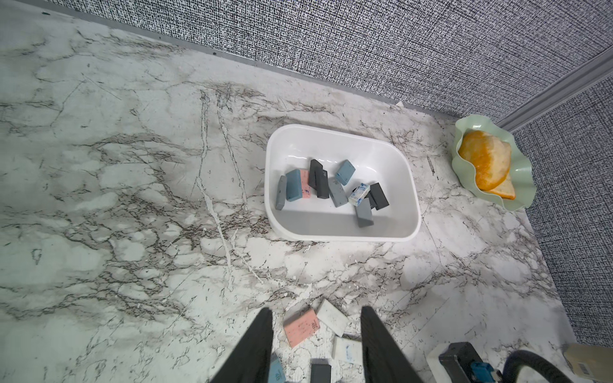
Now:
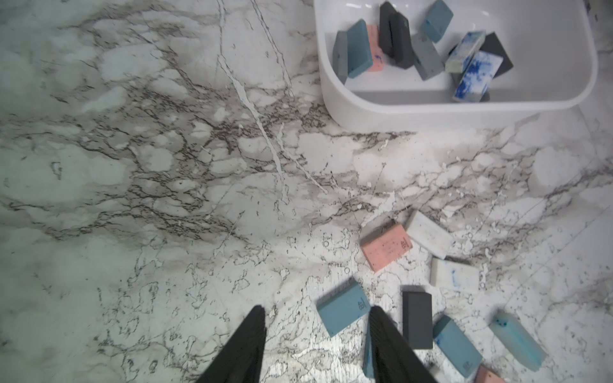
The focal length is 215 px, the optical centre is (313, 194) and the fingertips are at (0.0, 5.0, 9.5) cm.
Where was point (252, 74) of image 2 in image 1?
[219, 192]
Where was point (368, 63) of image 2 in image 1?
[300, 196]
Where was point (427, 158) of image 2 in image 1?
[335, 260]
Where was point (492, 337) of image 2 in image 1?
out of view
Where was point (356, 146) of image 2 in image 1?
[288, 249]
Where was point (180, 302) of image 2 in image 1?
[123, 378]
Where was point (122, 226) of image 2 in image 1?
[85, 307]
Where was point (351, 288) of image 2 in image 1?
[272, 362]
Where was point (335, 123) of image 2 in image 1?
[274, 232]
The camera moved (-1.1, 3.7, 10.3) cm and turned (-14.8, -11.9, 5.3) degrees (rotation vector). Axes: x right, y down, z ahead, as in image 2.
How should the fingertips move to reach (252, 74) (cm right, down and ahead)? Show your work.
Same point in image 1: (219, 192)
Lens distortion: small, but non-square pixels can throw off triangulation
Depth: about 21.2 cm
Right of the camera: about -6.1 cm
Down from the camera: about -11.2 cm
From the fingertips = (right, down, depth) - fingertips = (-6.1, -11.2, 21.2) - (0.0, 5.0, 9.5) = (-6.1, -16.2, 11.7) cm
Is that point where the fingertips would close? no
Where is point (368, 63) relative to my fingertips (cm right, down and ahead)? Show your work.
Same point in image 1: (300, 196)
Lens distortion: small, but non-square pixels can throw off triangulation
Depth: about 20.4 cm
Right of the camera: about 5.3 cm
Down from the camera: about -11.7 cm
From the fingertips = (right, down, depth) - fingertips = (5.3, -11.7, 20.4) - (0.0, 5.0, 9.5) = (5.3, -16.7, 10.9) cm
Is that point where the fingertips would close? no
